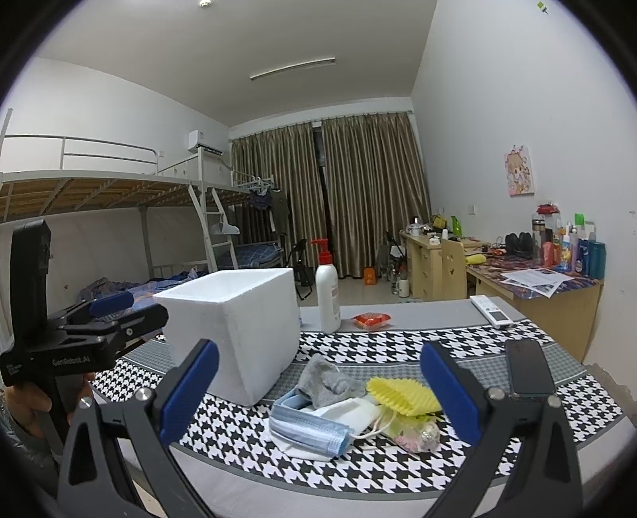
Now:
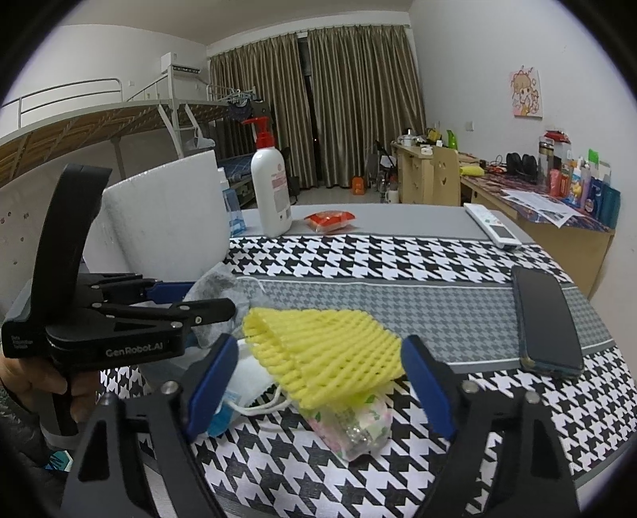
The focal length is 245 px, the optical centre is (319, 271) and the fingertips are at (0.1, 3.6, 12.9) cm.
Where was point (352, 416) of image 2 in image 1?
[421, 427]
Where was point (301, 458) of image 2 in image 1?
[393, 460]
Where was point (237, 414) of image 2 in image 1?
[351, 441]
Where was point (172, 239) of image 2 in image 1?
[269, 337]
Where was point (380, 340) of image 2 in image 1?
[428, 391]
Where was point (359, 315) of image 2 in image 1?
[414, 381]
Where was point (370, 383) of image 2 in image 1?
[430, 408]
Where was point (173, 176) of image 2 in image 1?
[268, 290]
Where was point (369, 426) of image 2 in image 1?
[431, 430]
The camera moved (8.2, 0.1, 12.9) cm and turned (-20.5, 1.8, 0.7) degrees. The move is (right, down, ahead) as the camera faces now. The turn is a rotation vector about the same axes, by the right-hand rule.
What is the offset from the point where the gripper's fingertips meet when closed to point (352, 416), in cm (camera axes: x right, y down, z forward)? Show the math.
In image 1: (421, 427)
Lens distortion: too large to triangulate
Depth by eye ≈ 11.5 cm
Right of the camera ≈ 1.8 cm
Down from the camera ≈ 7.9 cm
From the fingertips = (right, down, depth) - fingertips = (1.8, 7.9, 11.5) - (0.1, 3.6, 12.9) = (1.7, 4.3, -1.4) cm
Between the fingers? no
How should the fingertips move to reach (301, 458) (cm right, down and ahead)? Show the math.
In image 1: (393, 460)
Lens distortion: too large to triangulate
Depth by eye ≈ 11.7 cm
Right of the camera ≈ -1.1 cm
Down from the camera ≈ 11.5 cm
From the fingertips = (right, down, depth) - fingertips = (-1.1, 11.5, 11.7) - (0.1, 3.6, 12.9) = (-1.2, 7.9, -1.2) cm
Between the fingers? no
